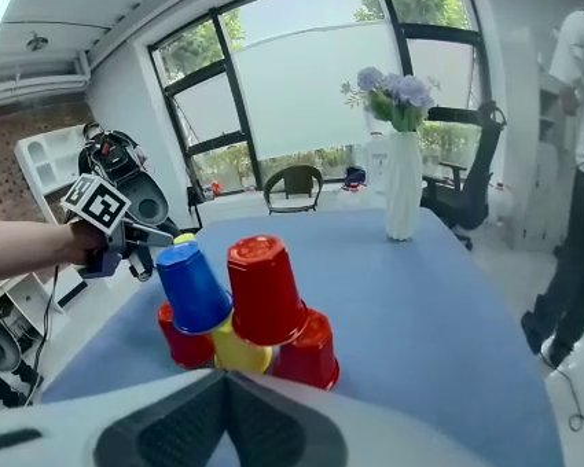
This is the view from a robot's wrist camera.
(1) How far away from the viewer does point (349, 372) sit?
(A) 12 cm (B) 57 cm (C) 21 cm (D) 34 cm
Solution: C
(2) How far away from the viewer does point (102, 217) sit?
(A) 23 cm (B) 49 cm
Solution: A
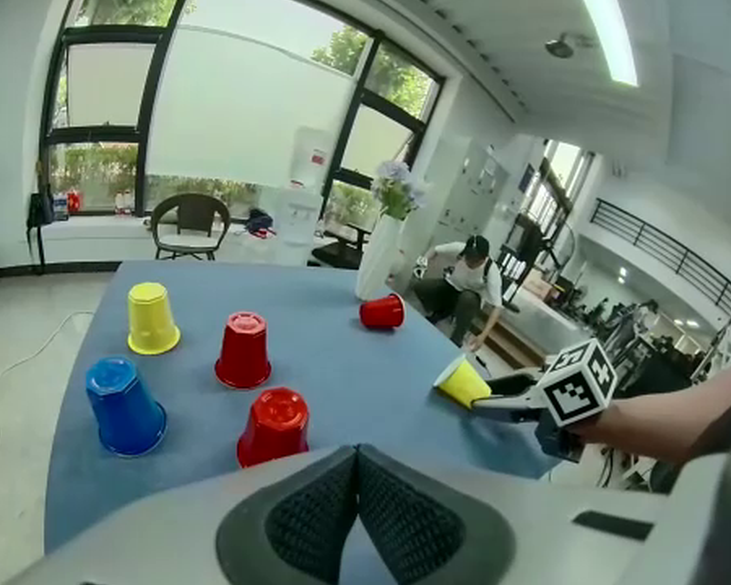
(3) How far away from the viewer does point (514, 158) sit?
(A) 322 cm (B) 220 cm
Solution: A
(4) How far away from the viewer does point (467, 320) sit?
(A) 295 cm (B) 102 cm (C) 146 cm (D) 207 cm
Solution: D
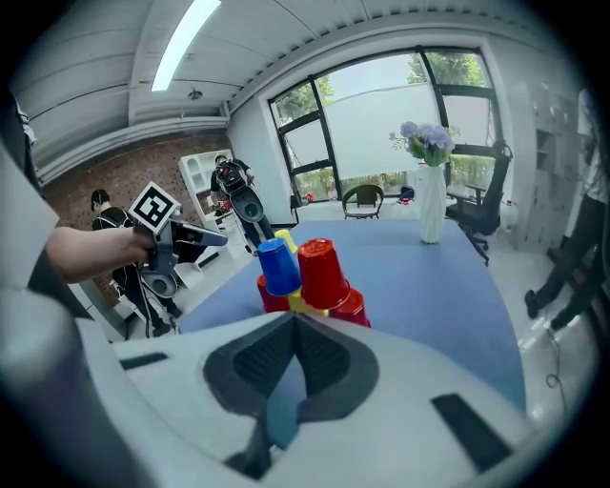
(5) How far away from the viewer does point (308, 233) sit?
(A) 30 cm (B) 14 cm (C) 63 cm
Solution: C
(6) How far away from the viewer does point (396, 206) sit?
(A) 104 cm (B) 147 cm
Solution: B
